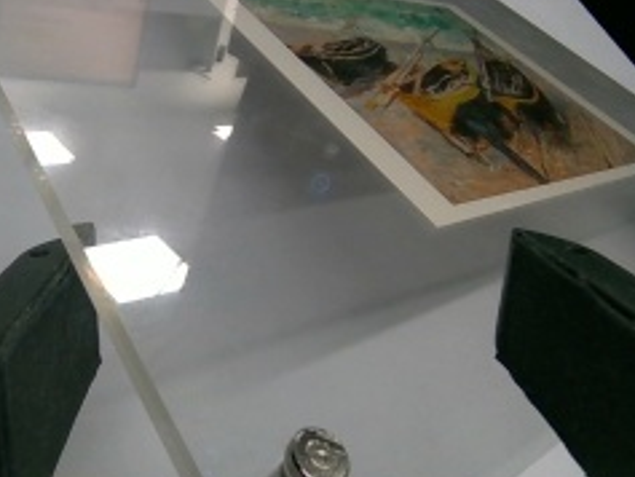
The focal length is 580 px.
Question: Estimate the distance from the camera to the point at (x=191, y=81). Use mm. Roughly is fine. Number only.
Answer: 127

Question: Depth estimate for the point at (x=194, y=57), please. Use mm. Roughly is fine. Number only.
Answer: 139

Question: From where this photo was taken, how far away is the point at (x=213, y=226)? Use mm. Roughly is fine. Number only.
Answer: 95

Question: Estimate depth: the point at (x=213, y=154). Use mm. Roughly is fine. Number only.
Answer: 107

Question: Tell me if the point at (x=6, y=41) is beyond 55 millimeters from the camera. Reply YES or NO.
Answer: YES

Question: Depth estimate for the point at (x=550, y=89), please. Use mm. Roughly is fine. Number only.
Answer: 262

